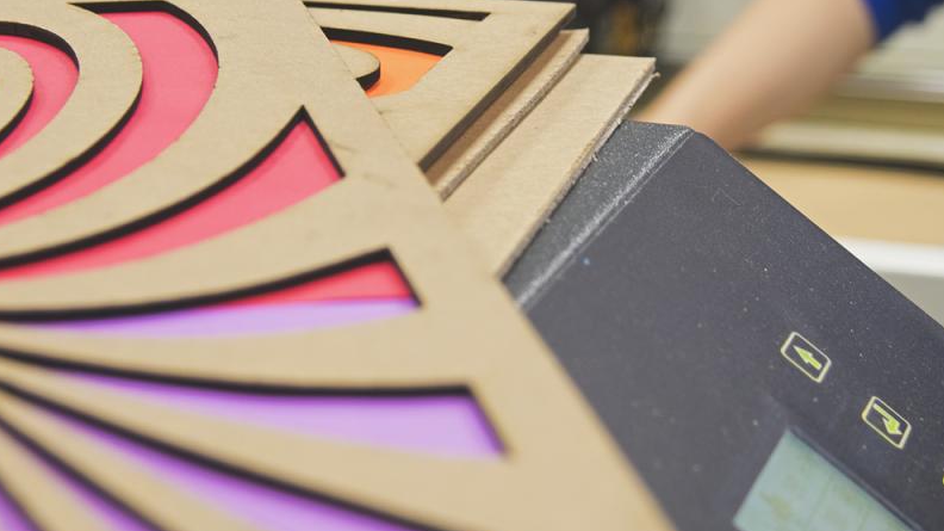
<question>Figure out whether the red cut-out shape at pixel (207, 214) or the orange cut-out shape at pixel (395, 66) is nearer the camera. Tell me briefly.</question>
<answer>The red cut-out shape is closest.</answer>
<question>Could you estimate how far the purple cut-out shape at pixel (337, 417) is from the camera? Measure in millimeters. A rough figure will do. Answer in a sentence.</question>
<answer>The camera is 530 mm from the purple cut-out shape at pixel (337, 417).</answer>
